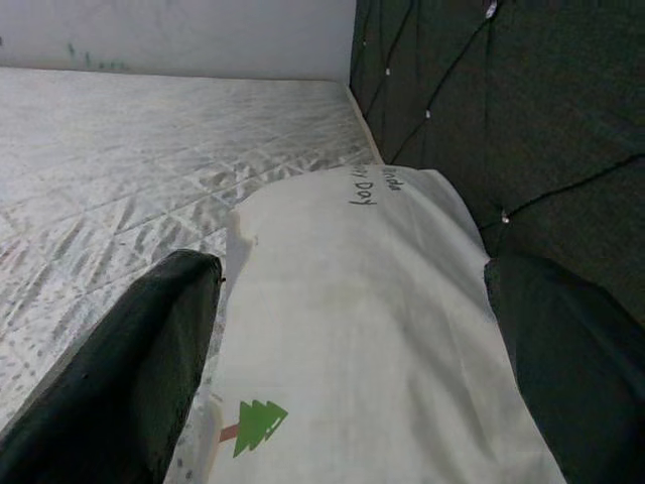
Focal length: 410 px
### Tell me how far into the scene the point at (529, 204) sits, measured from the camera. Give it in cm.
41.5

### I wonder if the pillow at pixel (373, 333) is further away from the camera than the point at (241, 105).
no

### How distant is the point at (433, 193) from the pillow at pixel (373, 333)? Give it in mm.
256

